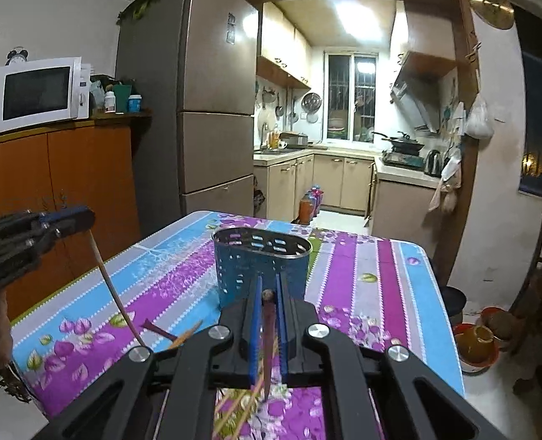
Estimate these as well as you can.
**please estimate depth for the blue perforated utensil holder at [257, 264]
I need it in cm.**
35.3 cm

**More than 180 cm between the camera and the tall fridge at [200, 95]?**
Nope

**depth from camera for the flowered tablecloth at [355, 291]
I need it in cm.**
48.7 cm

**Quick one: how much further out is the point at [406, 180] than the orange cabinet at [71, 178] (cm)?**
77.8 cm

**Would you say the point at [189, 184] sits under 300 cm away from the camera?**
Yep

